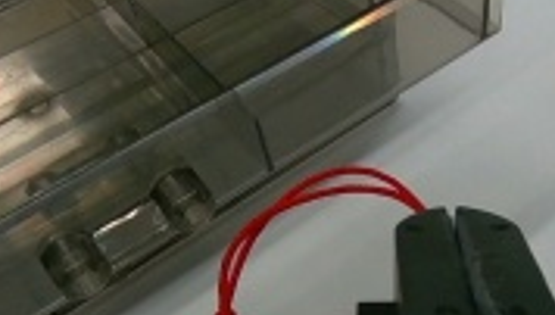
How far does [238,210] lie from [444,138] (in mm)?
87

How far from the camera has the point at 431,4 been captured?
17.0 cm

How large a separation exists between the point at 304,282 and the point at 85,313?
7.7cm

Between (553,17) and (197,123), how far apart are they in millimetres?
223

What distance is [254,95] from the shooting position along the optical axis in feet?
0.51

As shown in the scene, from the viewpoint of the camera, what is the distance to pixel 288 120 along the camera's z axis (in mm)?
167

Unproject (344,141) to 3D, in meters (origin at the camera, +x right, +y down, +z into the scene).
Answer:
(0.028, -0.006, 0.280)

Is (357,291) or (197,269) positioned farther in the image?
(197,269)

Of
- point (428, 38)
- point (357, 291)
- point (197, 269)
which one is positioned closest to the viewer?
point (428, 38)

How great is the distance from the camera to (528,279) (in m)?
0.08

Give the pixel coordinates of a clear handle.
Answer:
(123, 232)

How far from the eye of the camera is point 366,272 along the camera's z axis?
0.768ft

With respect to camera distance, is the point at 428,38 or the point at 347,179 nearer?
the point at 428,38

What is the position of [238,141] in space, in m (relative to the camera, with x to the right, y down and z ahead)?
(-0.008, -0.003, 0.161)

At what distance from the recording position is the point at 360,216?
25.1 cm

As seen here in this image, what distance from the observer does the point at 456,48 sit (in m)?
0.19

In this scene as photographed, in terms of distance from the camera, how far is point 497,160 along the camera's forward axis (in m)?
0.26

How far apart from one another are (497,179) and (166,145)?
0.15 meters
